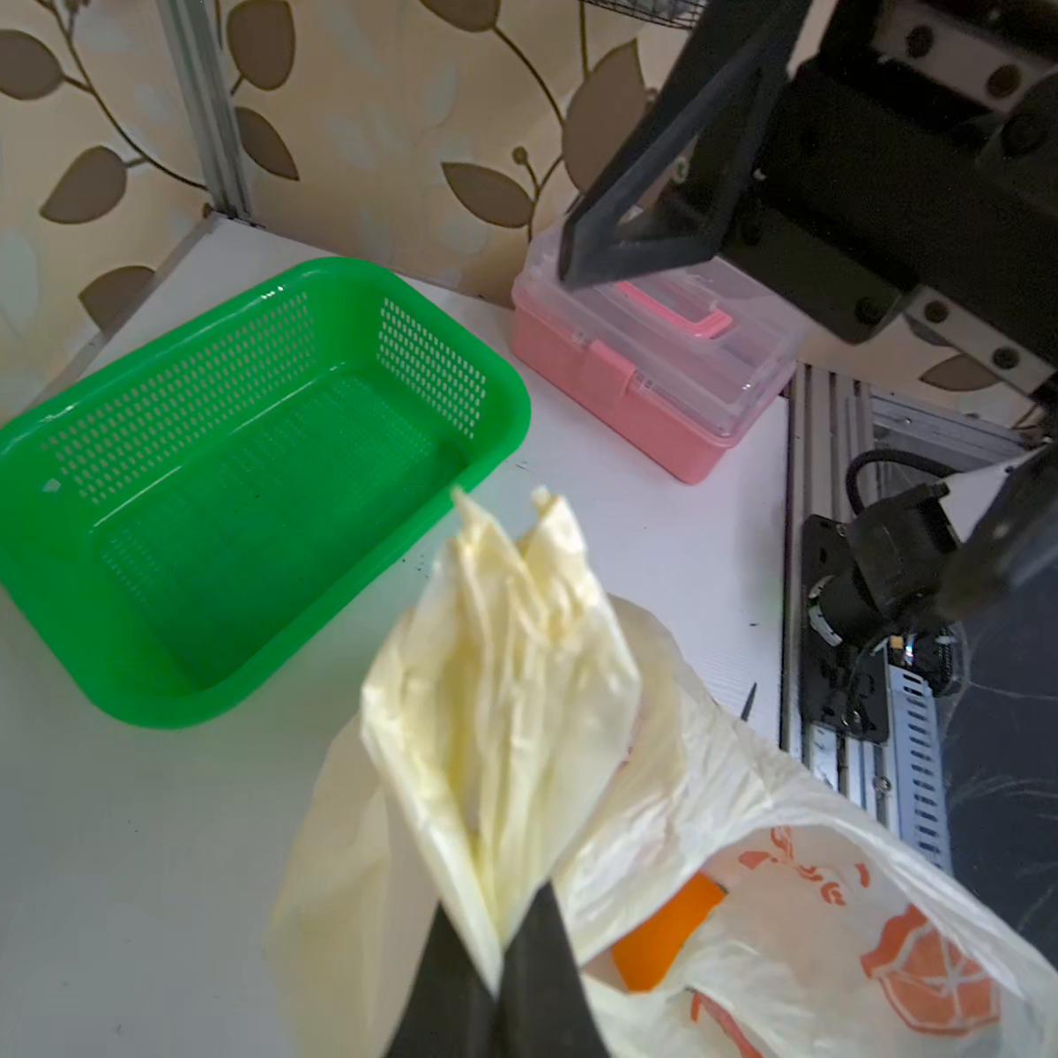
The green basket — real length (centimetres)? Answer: 37.4 centimeters
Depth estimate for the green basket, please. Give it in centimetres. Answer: 51.1 centimeters
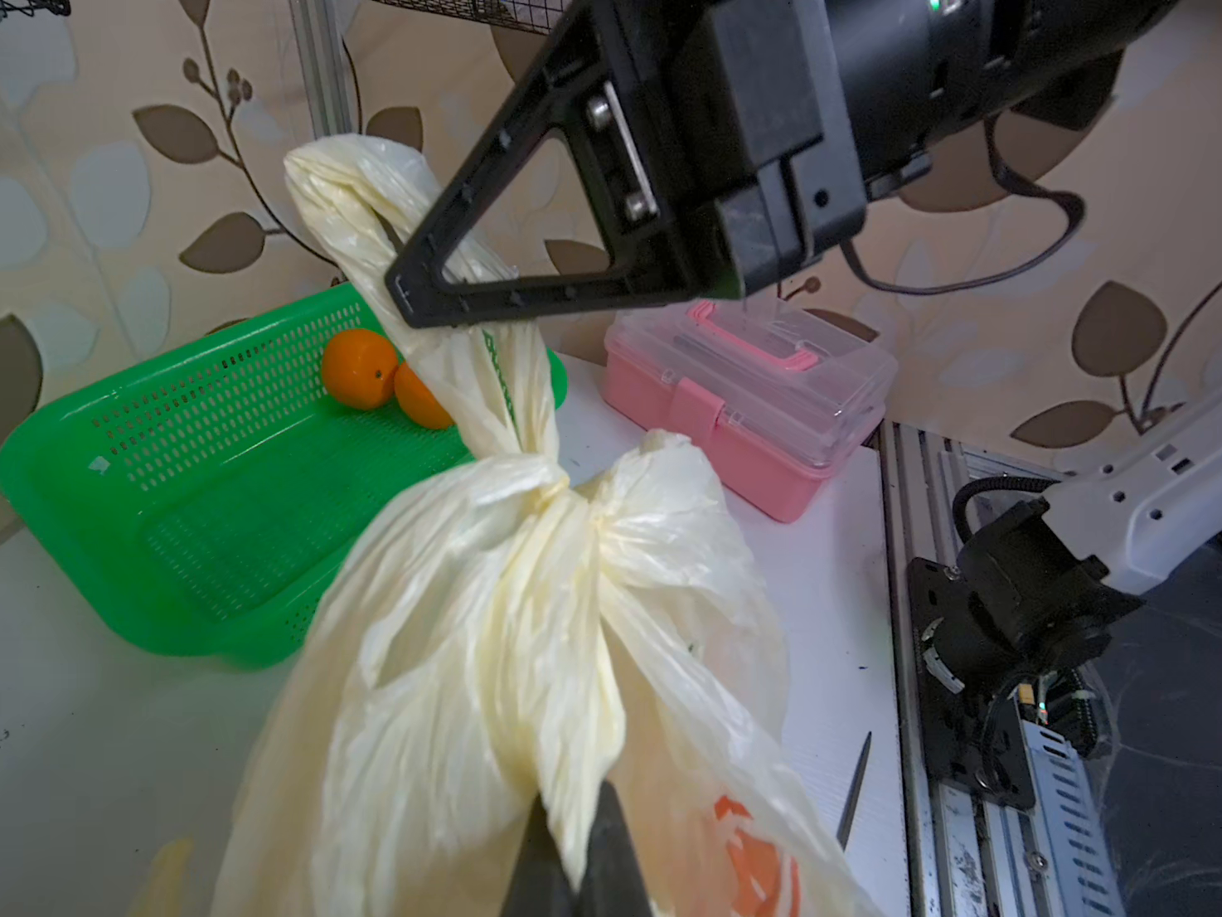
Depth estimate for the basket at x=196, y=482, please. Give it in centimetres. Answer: 49.2 centimeters
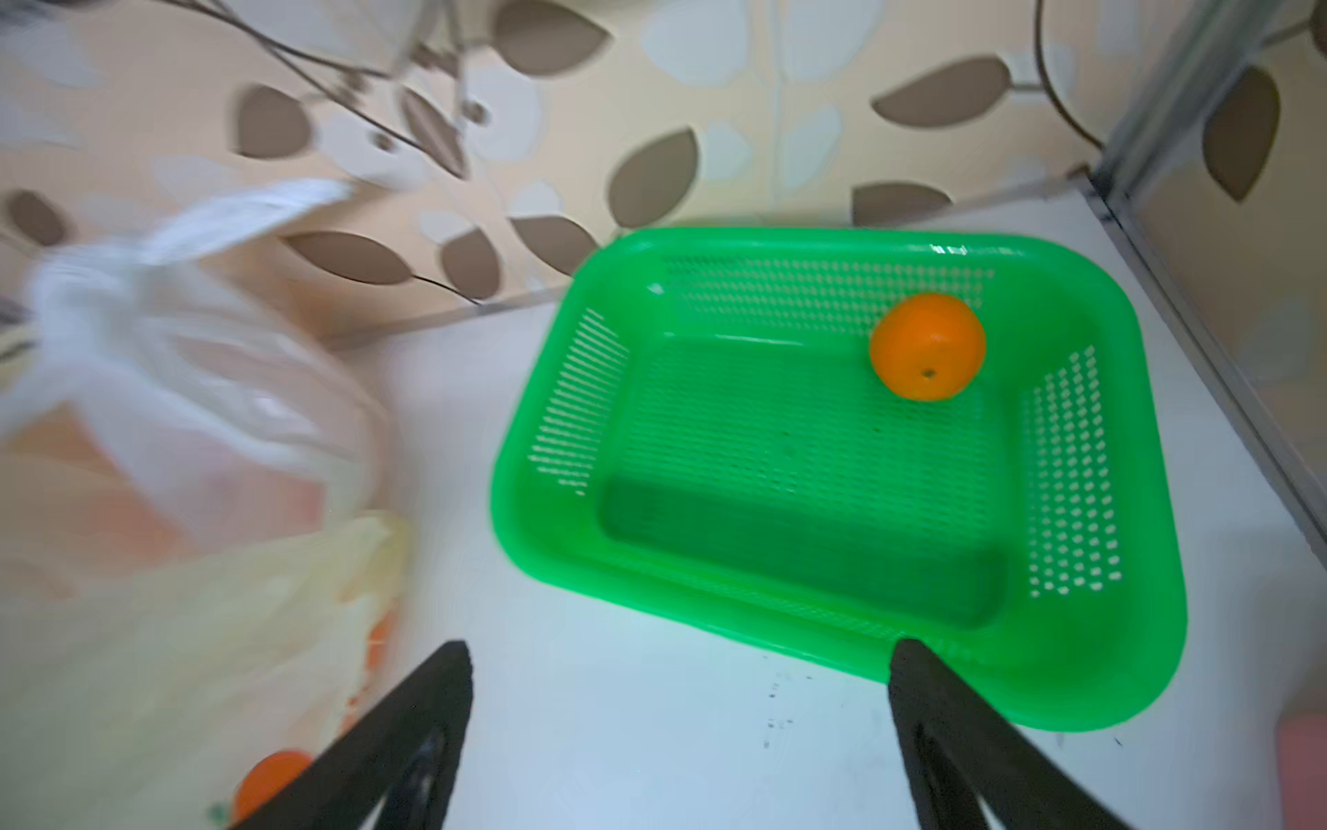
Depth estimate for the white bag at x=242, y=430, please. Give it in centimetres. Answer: 34.6 centimeters
